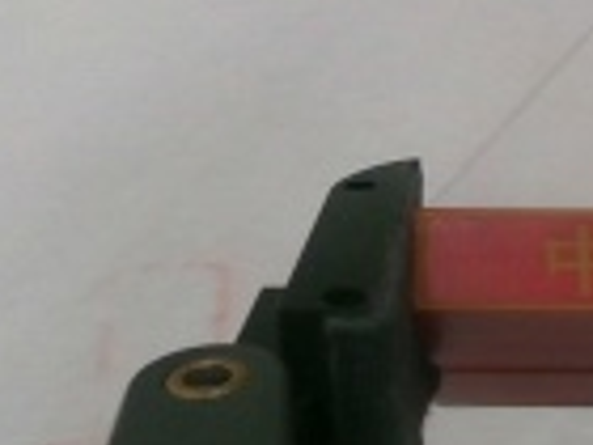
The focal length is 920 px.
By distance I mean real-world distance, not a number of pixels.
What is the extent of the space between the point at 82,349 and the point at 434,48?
0.331 feet

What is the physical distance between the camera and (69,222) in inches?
8.23

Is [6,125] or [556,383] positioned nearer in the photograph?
[556,383]

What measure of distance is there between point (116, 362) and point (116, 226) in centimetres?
3.1

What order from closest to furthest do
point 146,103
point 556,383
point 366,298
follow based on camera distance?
point 366,298 → point 556,383 → point 146,103

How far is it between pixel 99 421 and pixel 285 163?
0.216 ft

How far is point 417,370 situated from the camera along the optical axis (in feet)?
0.315

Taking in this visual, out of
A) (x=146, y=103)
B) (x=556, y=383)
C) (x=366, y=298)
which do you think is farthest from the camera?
(x=146, y=103)

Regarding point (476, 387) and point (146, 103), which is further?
point (146, 103)

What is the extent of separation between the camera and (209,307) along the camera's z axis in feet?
0.635

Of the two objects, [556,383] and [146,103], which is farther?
[146,103]

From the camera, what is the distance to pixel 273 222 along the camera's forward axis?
20.1 cm

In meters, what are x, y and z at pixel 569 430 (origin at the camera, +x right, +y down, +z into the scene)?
(0.051, 0.039, 0.166)

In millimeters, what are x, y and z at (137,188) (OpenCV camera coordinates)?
(-32, -7, 211)

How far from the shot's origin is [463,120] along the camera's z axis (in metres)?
0.205

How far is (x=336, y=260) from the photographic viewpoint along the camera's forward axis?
0.090 meters

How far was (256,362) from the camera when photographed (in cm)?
8.1

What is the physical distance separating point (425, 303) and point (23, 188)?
0.139m

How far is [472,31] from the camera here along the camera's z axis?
8.54 inches

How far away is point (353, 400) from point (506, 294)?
0.074ft

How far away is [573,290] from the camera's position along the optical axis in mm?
93

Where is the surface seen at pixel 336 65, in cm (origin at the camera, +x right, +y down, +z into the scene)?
(1.0, -3.6, 21.9)

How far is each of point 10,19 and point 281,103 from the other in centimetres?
6.9
